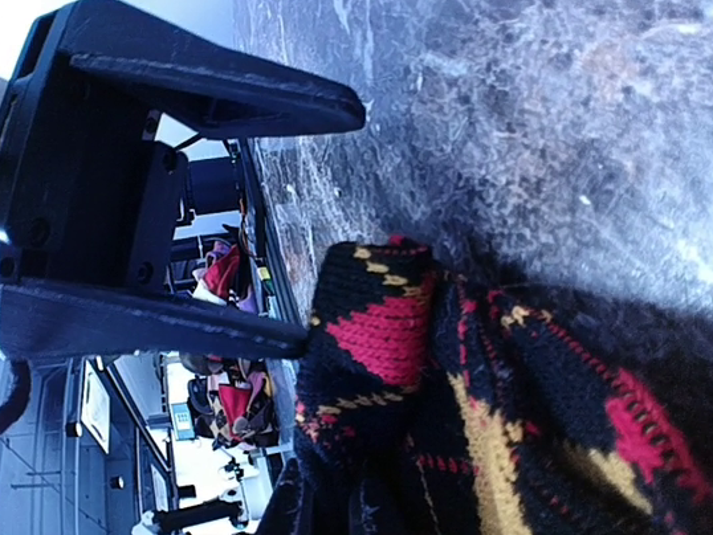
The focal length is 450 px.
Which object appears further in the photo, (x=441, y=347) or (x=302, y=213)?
(x=302, y=213)

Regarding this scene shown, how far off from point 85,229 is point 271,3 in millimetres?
194

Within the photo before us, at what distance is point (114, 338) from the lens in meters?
0.09

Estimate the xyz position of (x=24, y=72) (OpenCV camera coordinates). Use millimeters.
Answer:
(-95, -56, 97)

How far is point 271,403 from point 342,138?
0.58 meters

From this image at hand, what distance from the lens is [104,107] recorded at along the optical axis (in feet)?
0.37

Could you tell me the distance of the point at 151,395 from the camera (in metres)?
3.45

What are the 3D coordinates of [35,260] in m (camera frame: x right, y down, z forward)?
(-0.085, -0.001, 0.099)

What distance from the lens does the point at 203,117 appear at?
131 mm

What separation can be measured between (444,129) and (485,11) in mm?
26

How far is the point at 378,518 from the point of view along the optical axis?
6.8 centimetres

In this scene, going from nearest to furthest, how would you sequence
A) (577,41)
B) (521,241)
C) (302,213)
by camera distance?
(577,41) < (521,241) < (302,213)

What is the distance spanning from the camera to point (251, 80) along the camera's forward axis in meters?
0.09

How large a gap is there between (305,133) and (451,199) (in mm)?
46

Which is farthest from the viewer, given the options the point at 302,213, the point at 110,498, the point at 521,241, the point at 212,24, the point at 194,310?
the point at 110,498

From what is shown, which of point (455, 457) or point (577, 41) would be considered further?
point (455, 457)

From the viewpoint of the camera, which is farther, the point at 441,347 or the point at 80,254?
the point at 80,254

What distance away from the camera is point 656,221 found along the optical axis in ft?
0.14

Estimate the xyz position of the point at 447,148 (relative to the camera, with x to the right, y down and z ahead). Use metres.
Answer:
(0.018, -0.023, 0.085)

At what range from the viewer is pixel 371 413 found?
0.269ft

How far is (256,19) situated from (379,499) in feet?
1.09

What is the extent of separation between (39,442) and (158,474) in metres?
1.20

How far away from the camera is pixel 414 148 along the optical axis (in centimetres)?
10.0
